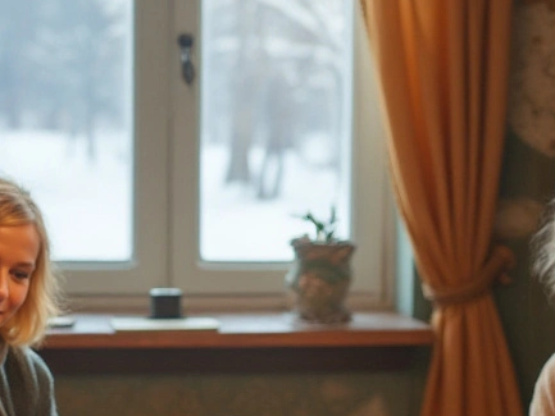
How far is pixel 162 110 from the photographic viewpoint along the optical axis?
413 centimetres

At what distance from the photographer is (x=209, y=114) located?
4168 mm

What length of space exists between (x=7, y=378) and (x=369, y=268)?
58.8 inches

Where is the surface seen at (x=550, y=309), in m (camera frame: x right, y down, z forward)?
(0.75, 0.28, 4.02)

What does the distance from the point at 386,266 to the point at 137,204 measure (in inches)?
29.1

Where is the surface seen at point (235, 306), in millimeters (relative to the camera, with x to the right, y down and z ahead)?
(-120, 281, 4194)

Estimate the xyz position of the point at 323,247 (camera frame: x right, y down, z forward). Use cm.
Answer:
(12, 11, 391)

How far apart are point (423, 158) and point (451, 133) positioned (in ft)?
0.33

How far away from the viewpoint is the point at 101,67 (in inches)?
163

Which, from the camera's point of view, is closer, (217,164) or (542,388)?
(542,388)

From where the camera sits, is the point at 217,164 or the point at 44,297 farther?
the point at 217,164

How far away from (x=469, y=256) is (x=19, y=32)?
138cm

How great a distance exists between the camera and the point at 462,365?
3903mm

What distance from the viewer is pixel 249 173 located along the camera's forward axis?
13.8 ft

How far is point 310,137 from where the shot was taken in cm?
422

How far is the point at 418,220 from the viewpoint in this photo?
3.90 m

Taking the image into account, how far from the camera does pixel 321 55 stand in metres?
4.21

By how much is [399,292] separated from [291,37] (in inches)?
30.8

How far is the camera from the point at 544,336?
4.01 meters

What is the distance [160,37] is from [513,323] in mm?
1247
